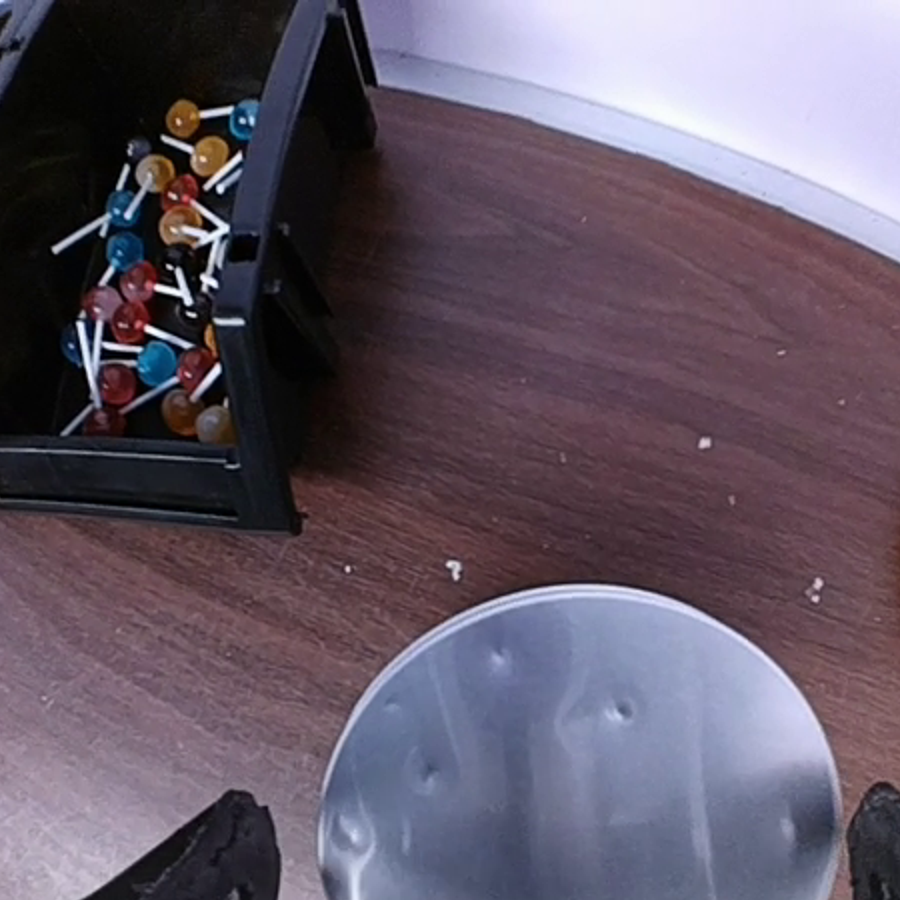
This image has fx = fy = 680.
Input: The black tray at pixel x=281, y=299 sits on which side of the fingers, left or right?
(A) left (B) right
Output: A
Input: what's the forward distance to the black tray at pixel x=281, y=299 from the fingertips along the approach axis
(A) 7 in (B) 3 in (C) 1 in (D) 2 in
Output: B
